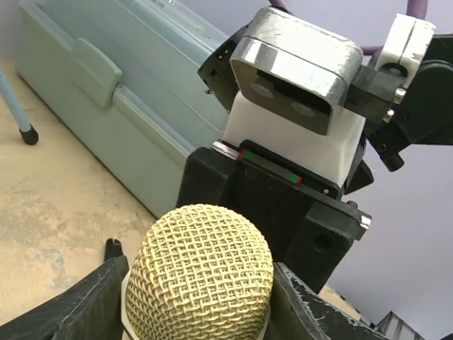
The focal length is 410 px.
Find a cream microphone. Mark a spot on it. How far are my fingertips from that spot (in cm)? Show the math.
Where the fingertips would meet: at (198, 269), depth ≈ 14.8 cm
Cream microphone: at (198, 280), depth ≈ 11.2 cm
Forward = object depth − fingertip depth = 11.2 − 14.8 = -3.6 cm
Right of the fingertips ≈ 0.2 cm
Down from the fingertips ≈ -0.3 cm
Distance = √(forward² + right² + down²) = √((-3.6)² + 0.2² + (-0.3)²) = 3.6 cm
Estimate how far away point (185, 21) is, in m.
0.552
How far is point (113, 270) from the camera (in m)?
0.128
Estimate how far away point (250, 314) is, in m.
0.114
